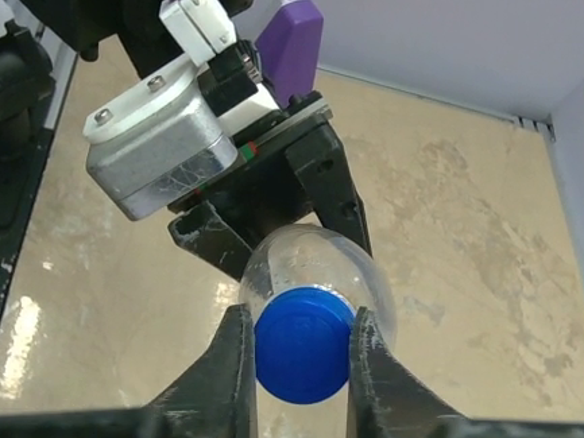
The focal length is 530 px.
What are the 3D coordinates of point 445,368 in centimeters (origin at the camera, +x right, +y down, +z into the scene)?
(17.6, 17.2, 59.1)

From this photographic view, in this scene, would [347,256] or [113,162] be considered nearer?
[113,162]

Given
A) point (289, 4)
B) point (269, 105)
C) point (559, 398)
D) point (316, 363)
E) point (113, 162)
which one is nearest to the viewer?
point (316, 363)

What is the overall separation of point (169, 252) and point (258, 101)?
1.248 ft

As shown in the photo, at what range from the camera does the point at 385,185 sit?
27.85 inches

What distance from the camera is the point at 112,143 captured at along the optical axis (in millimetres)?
166

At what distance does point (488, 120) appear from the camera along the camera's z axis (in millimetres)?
848

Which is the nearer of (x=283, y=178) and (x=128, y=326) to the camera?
(x=283, y=178)

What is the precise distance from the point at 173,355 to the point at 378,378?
1.476 ft

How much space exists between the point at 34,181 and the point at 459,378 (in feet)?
1.669

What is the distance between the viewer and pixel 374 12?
2.510 feet

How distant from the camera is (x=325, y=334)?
0.125m

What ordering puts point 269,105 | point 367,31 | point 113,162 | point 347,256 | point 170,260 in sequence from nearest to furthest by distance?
1. point 113,162
2. point 347,256
3. point 269,105
4. point 170,260
5. point 367,31

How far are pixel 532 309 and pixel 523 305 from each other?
0.012 meters

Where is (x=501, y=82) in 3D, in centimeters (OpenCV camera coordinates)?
(34.2, -22.2, 86.7)

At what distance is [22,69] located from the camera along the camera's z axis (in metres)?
0.465

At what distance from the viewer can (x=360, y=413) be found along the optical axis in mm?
77

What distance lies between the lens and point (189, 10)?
15.9cm

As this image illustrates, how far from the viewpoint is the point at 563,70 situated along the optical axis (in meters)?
0.842

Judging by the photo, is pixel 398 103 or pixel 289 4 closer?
pixel 289 4

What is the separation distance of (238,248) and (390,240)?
44.9cm

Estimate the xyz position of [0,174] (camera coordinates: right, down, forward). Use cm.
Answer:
(-29.2, -4.4, 54.3)

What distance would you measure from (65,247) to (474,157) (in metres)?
0.574
